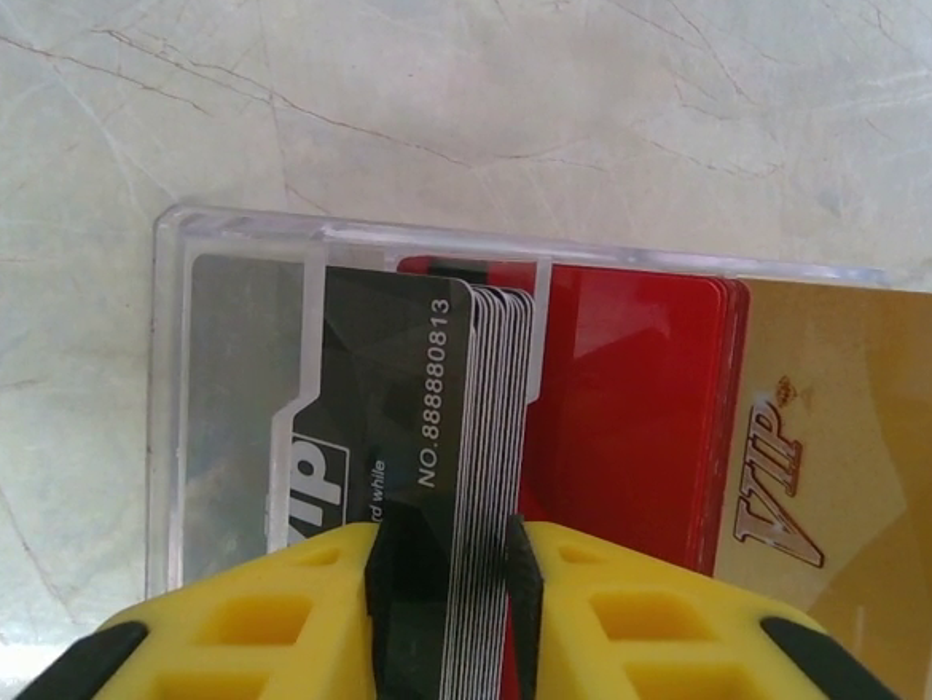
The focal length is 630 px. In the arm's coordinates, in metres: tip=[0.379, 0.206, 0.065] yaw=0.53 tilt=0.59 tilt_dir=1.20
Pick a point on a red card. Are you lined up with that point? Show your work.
Red card: at (625, 396)
Where the gripper would land: (450, 555)
Offset right in the image ≈ 0.028 m
Offset up in the image ≈ 0.022 m
Image right, in the arm's axes = (cos(yaw), sin(yaw)) = (cos(0.53), sin(0.53)) = (0.863, 0.506)
Image up, in the arm's axes = (-sin(yaw), cos(yaw)) = (-0.506, 0.863)
Move = offset right × image right + offset up × image up = 0.028 × (0.863, 0.506) + 0.022 × (-0.506, 0.863) = (0.013, 0.033) m
New position = tip + move = (0.379, 0.206) + (0.013, 0.033) = (0.392, 0.239) m
Length of the move = √(0.013² + 0.033²) = 0.035 m
Lined up (within 0.02 m)? 0.035 ≥ 0.02, so no
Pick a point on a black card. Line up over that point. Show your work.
Black card: at (392, 396)
Where the gripper would land: (450, 555)
Offset right in the image ≈ -0.010 m
Offset up in the image ≈ 0.025 m
Image right, in the arm's axes = (cos(yaw), sin(yaw)) = (cos(0.53), sin(0.53)) = (0.863, 0.506)
Image up, in the arm's axes = (-sin(yaw), cos(yaw)) = (-0.506, 0.863)
Move = offset right × image right + offset up × image up = -0.010 × (0.863, 0.506) + 0.025 × (-0.506, 0.863) = (-0.021, 0.017) m
New position = tip + move = (0.379, 0.206) + (-0.021, 0.017) = (0.358, 0.223) m
Length of the move = √((-0.021)² + 0.017²) = 0.027 m
Lined up before the move (within 0.02 m)? 0.027 ≥ 0.02, so no
